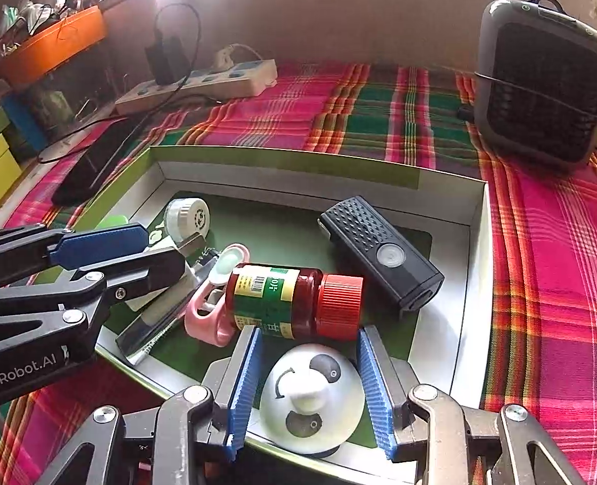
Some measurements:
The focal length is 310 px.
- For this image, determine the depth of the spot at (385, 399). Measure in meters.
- 0.08 m
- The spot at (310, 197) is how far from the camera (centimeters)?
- 19 cm
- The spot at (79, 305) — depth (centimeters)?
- 9 cm
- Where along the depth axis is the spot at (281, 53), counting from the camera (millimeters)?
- 401 mm
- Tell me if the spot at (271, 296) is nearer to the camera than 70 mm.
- no
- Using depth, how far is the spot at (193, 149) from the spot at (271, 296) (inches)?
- 6 in
